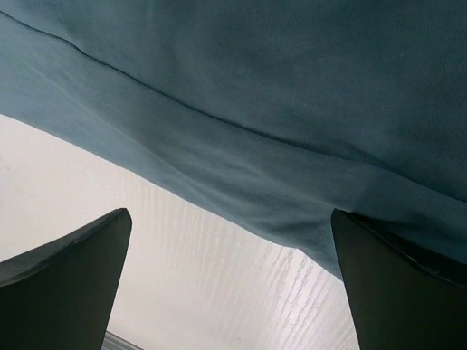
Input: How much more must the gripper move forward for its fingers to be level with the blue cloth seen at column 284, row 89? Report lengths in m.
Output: The blue cloth seen at column 284, row 89 is 0.010 metres ahead.
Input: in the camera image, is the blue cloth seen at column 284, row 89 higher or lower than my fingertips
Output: The blue cloth seen at column 284, row 89 is higher in the camera image.
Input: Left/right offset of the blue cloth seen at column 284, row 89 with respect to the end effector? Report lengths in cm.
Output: About 1.8 centimetres right, I think.
